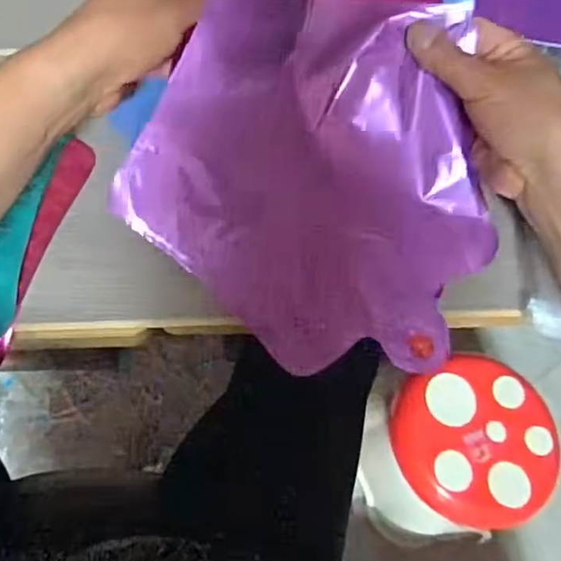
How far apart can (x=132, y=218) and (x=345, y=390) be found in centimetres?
34.5

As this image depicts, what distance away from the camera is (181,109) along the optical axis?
0.349 meters

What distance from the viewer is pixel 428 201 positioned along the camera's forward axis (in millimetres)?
384

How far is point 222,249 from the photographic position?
37.1 centimetres

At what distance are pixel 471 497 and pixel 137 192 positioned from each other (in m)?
0.701

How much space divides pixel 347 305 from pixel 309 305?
2.4cm

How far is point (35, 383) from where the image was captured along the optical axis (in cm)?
105.2

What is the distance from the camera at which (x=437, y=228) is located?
1.267ft

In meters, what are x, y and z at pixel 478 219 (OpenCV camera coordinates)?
(0.122, -0.042, 0.389)

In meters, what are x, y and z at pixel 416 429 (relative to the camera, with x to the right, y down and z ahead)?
(0.183, 0.201, 0.895)

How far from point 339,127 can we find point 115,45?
0.150 m

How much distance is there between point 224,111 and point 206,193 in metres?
0.053

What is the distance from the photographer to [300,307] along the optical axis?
377mm

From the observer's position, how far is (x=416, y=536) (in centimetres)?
103.9

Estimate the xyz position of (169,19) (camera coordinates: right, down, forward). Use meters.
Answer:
(-0.061, -0.143, 0.304)

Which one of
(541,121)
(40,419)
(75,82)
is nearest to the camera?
(75,82)

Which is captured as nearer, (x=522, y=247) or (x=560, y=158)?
(x=560, y=158)

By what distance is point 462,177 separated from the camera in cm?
38.4

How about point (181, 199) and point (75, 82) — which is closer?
point (75, 82)

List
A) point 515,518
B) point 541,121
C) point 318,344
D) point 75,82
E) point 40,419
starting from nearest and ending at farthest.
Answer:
point 75,82 < point 541,121 < point 318,344 < point 515,518 < point 40,419

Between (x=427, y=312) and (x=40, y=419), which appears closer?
(x=427, y=312)

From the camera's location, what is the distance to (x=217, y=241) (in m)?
0.370
